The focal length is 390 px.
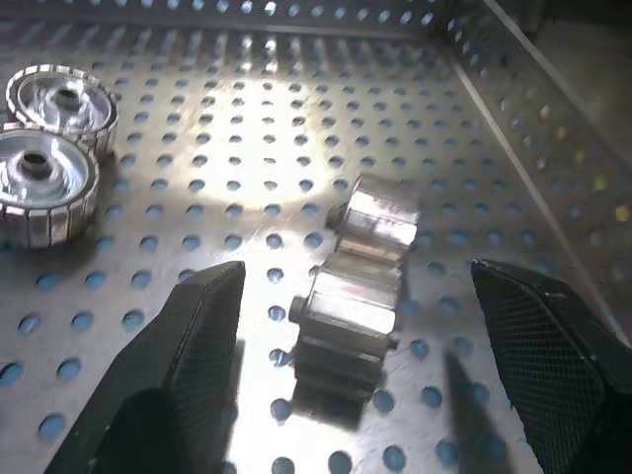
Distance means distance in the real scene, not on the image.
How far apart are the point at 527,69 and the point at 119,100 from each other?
0.193 meters

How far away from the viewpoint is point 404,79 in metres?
0.223

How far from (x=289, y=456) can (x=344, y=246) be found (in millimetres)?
58

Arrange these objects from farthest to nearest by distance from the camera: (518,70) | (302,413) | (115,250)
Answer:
1. (518,70)
2. (115,250)
3. (302,413)

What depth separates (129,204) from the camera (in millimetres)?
145

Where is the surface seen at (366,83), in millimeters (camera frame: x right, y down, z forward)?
(28, -86, 216)

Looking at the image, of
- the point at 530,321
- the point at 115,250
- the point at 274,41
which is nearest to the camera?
the point at 530,321

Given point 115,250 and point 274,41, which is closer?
point 115,250

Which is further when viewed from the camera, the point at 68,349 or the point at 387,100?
the point at 387,100

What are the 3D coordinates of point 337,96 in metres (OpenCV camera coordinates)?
(0.011, -0.075, 0.205)

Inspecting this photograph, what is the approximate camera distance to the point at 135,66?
201 mm

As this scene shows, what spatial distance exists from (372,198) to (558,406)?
71 millimetres

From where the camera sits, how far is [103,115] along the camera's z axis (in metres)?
0.145

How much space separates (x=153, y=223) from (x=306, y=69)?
0.425 ft

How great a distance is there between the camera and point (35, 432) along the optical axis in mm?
96

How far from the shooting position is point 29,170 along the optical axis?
0.114 metres

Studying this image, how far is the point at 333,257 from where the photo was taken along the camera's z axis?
11.0 cm

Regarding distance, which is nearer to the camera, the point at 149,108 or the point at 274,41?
the point at 149,108

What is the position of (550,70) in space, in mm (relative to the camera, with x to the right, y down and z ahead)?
(103, -74, 169)

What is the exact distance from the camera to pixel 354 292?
0.099 meters

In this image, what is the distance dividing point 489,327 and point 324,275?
4.3 cm

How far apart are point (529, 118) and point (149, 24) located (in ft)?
0.712

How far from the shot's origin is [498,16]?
201mm
